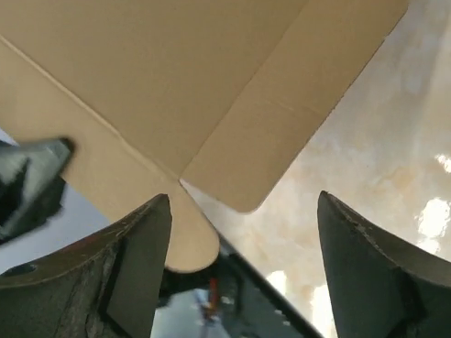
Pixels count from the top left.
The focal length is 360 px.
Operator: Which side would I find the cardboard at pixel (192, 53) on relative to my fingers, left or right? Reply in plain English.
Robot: To line up with the cardboard at pixel (192, 53), the gripper must shift left.
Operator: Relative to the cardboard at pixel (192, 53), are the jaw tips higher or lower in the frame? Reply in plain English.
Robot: The jaw tips are lower in the frame.
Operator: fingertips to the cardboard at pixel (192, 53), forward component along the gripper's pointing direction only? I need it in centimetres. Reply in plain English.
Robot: The forward offset of the cardboard at pixel (192, 53) from the gripper's fingertips along the approach axis is 10.8 centimetres.
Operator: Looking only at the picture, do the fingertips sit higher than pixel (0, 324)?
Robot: Yes.
